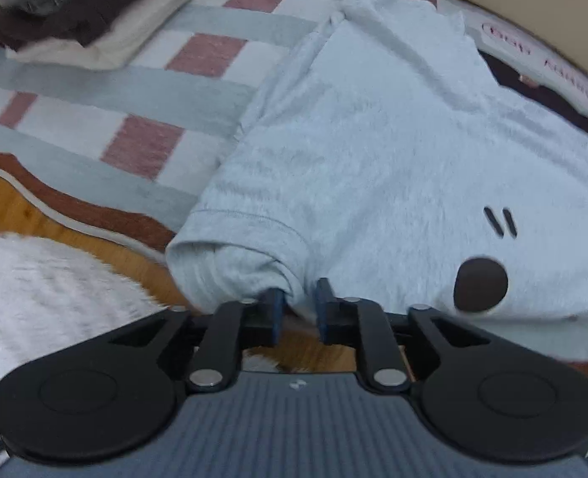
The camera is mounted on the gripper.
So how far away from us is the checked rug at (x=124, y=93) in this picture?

26.4 cm

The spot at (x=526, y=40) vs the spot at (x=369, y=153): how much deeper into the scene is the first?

12.4 cm

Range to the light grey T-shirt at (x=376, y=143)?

23.1 cm

